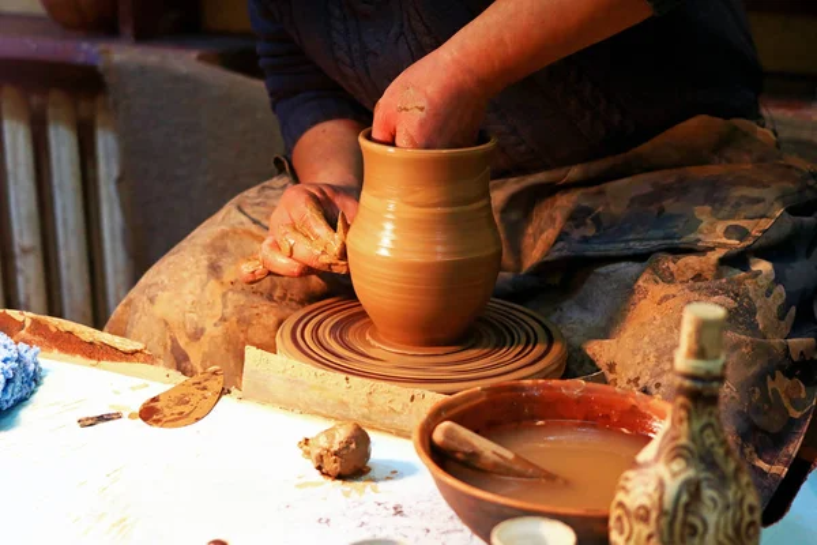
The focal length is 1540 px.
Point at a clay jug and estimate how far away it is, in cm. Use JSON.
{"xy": [424, 241], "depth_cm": 155.7}
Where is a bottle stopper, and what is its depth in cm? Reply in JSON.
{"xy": [701, 341], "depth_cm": 110.1}
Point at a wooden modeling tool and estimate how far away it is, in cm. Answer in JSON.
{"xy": [486, 454], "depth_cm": 123.6}
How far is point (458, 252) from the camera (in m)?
1.560
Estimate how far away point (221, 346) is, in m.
1.824
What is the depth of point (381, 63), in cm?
183.8
